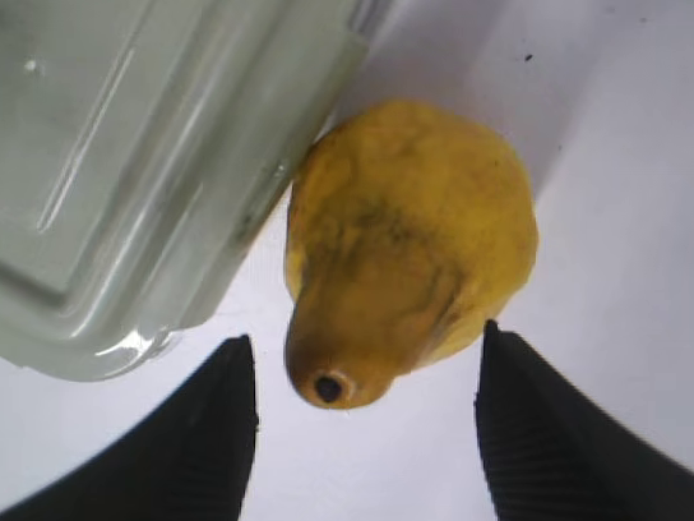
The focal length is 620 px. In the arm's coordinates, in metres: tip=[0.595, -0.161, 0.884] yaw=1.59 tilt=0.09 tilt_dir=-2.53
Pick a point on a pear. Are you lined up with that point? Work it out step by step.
Pear: pixel (408, 257)
Spot straight below the gripper: (367, 365)
Offset right in the picture: about 0.008 m
Offset up in the picture: about 0.015 m
Picture right, in the arm's axes = (cos(yaw), sin(yaw)) = (cos(1.59), sin(1.59)) = (-0.019, 1.000)
Picture up, in the arm's axes = (-sin(yaw), cos(yaw)) = (-1.000, -0.019)
Move = offset right * picture right + offset up * picture up = 0.008 * (-0.019, 1.000) + 0.015 * (-1.000, -0.019) = (-0.015, 0.008) m
Target = tip + move = (0.595, -0.161) + (-0.015, 0.008) = (0.580, -0.153) m
Distance to move = sqrt((-0.015)^2 + 0.008^2) = 0.017 m
Lined up (within 0.02 m)? 0.017 < 0.02, so yes
